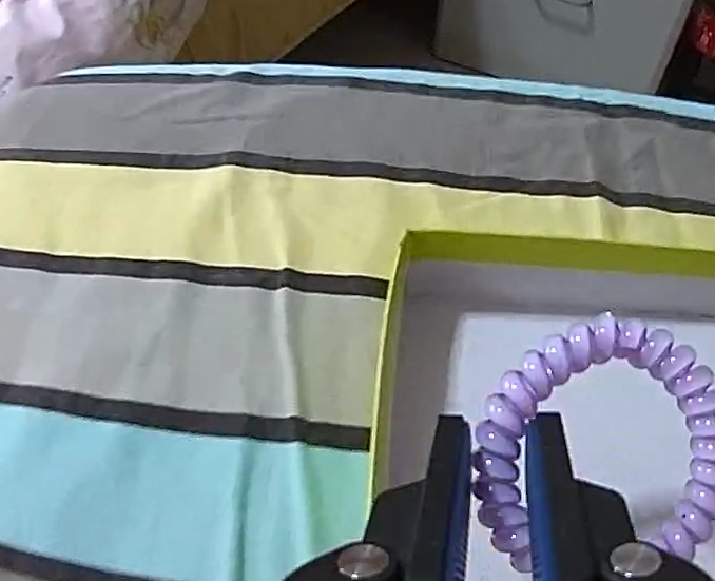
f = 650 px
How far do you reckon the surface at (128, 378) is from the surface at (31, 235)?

3.1 in

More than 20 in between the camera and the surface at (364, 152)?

no

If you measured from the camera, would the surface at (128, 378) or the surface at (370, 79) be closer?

the surface at (128, 378)

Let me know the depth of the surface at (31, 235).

8.9 in

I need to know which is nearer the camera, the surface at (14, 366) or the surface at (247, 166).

the surface at (14, 366)

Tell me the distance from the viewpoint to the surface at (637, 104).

10.4 in

